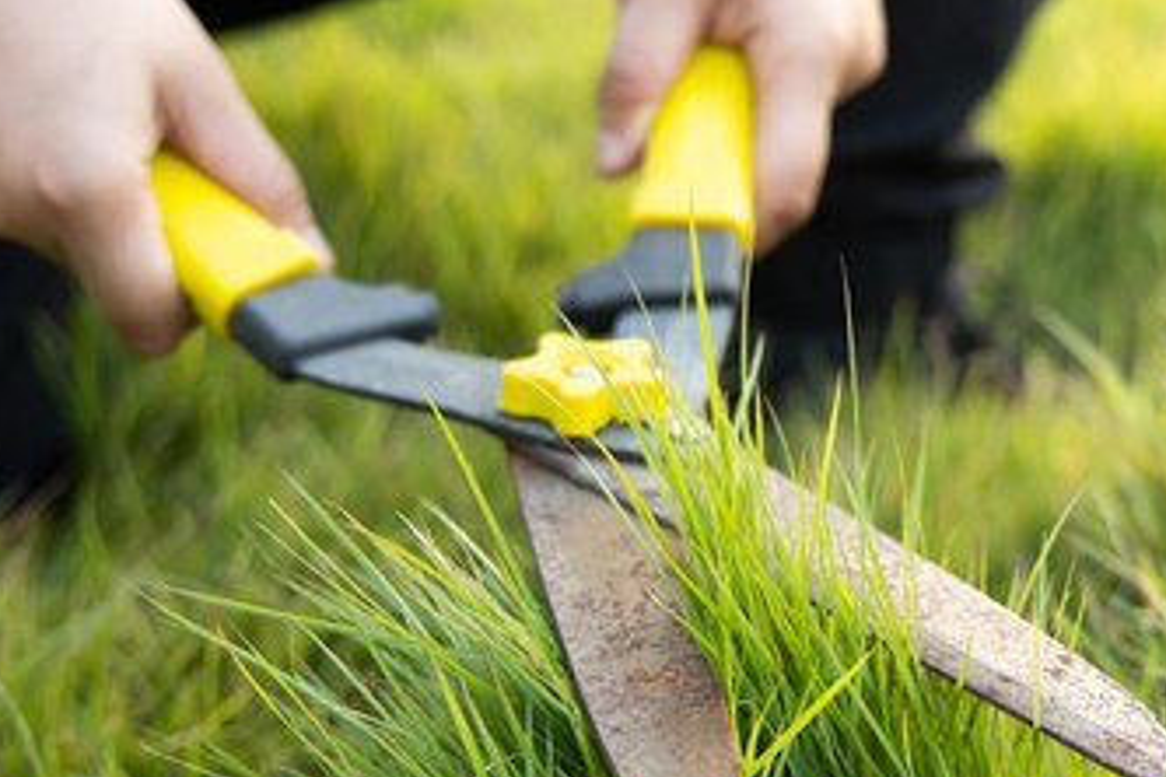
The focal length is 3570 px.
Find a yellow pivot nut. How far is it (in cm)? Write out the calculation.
Position in the image: (583, 383)
Endpoints: (502, 386), (667, 379)
Apparent size = sqrt((667 - 502)**2 + (386 - 379)**2) = 165 px
Actual size ~ 4.1 cm
Distance from the camera = focal length * actual size / apparent size = 3570 * 4.1 / 165 = 88.7 cm
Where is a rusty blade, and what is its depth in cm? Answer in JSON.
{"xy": [950, 628], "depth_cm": 80.2}
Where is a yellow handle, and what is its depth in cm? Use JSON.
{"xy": [709, 78], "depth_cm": 103.9}
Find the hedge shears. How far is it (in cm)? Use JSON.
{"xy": [607, 446], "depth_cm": 88.8}
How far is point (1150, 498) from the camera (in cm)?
104.6
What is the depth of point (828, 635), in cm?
80.5
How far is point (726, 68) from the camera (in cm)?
104.3
